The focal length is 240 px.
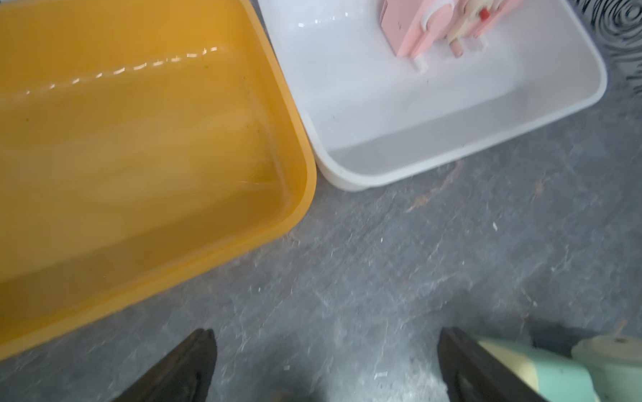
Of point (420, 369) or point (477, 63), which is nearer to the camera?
point (420, 369)

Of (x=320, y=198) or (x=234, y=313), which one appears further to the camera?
(x=320, y=198)

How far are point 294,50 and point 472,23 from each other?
217mm

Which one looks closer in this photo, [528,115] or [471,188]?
[471,188]

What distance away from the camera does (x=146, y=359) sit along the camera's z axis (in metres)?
0.216

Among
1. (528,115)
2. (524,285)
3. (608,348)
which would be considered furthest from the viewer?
(528,115)

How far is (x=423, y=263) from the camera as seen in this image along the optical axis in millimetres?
265

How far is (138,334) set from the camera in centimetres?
21.9

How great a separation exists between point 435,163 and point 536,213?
19.3 centimetres

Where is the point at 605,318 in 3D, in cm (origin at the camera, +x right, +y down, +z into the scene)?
(33.4, 12.9, 27.5)

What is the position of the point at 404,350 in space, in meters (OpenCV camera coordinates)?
(0.085, 0.142, 0.242)

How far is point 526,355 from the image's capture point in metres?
0.186

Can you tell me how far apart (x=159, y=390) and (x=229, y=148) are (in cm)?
22.8

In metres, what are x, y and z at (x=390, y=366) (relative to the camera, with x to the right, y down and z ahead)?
(0.069, 0.154, 0.238)

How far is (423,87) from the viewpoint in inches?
12.39

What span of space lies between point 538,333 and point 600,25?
52.7cm

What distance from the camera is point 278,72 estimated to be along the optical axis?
0.214m

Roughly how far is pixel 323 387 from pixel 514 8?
497 millimetres

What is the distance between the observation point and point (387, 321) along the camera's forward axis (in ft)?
0.810

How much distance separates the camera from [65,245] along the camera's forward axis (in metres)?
0.226

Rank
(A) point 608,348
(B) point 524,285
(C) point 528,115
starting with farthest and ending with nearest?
1. (C) point 528,115
2. (B) point 524,285
3. (A) point 608,348

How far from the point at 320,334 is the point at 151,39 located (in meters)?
0.330

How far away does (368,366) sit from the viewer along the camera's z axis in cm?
23.5
